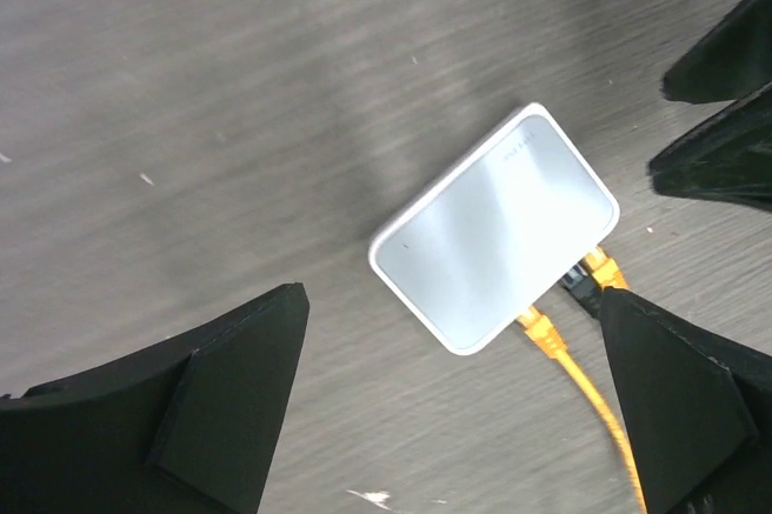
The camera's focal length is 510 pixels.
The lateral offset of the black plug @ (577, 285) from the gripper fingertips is 60 mm to the right.
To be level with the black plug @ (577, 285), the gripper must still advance 58 mm.
